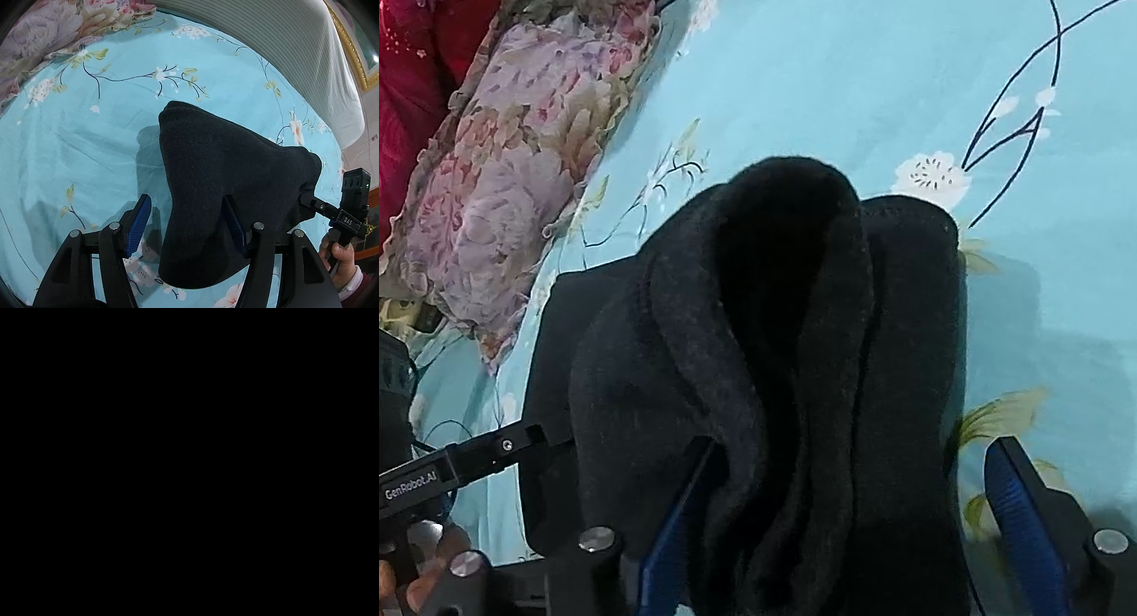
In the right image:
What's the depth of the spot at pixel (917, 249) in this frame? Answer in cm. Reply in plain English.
The distance from the camera to the spot at pixel (917, 249) is 11.8 cm.

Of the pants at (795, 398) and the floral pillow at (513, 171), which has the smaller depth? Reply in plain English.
Checking the pants at (795, 398) against the floral pillow at (513, 171), the one with less depth is the pants.

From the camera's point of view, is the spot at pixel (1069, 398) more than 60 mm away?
Yes

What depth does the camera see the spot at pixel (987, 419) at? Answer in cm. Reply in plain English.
The spot at pixel (987, 419) has a depth from the camera of 12.5 cm.

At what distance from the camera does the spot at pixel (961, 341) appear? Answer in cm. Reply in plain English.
Measured from the camera, the spot at pixel (961, 341) is 13.9 cm away.

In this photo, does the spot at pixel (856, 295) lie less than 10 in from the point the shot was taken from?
Yes

